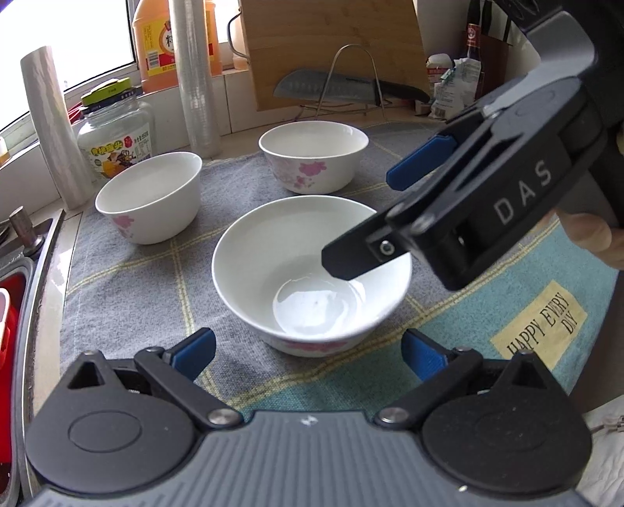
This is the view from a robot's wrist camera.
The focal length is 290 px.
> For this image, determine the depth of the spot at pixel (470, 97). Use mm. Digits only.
488
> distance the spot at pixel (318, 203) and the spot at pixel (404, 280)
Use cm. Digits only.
8.1
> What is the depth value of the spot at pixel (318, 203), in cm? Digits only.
19.3
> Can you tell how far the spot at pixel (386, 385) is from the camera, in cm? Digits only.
15.1
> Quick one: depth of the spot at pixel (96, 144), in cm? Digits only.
26.4
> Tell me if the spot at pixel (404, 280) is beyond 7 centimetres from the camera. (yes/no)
yes
